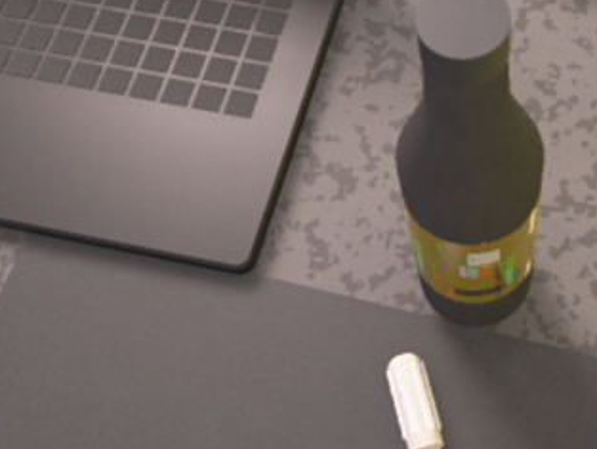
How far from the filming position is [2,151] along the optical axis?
56.3cm

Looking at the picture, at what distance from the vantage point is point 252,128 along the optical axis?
1.773 ft

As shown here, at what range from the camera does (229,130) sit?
1.780ft

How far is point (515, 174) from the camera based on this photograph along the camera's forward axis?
0.347m

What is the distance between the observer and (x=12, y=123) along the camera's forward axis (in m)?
0.570

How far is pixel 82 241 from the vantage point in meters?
0.539
